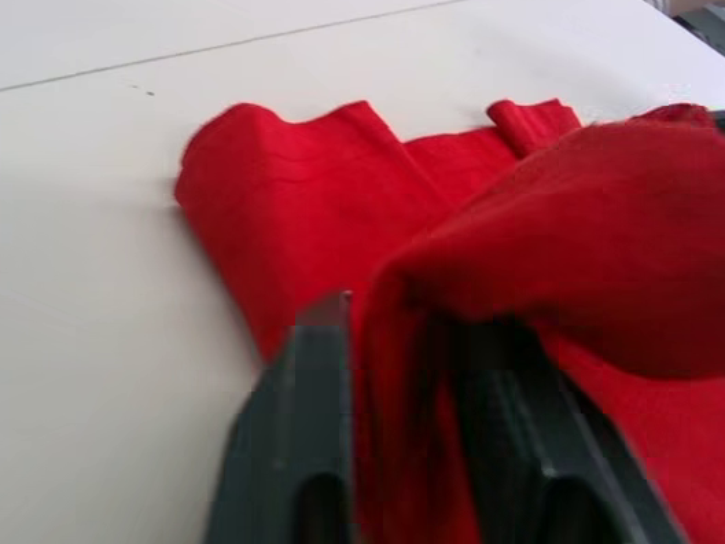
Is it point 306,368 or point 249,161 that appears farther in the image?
point 249,161

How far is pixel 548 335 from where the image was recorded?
0.072 m

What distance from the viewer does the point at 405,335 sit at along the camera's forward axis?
77 mm

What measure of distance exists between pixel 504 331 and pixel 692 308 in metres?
0.021

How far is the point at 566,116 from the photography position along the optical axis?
279mm

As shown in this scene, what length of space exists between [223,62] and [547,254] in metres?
0.187

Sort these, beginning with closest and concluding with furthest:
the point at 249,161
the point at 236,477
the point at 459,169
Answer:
the point at 236,477 → the point at 249,161 → the point at 459,169

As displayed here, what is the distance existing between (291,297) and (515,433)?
0.069 metres

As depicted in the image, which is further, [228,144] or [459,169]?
[459,169]

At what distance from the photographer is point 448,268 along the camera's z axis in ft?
0.234

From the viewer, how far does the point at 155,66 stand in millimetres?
194

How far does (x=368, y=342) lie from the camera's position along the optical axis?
7.8 centimetres

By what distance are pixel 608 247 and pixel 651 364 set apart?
0.62 inches

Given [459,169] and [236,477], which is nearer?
[236,477]

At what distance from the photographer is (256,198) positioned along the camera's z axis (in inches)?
5.45

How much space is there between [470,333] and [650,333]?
21mm

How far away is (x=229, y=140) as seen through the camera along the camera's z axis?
0.488 feet

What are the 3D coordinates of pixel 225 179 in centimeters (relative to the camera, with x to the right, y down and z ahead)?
(-3.7, -2.5, 14.3)

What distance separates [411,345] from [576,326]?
22 millimetres

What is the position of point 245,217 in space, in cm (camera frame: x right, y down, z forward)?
(-3.0, -1.4, 13.6)

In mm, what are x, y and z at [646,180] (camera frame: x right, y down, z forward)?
(31, -10, 61)

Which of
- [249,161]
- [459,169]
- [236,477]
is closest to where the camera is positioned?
[236,477]

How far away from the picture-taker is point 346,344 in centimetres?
6.9
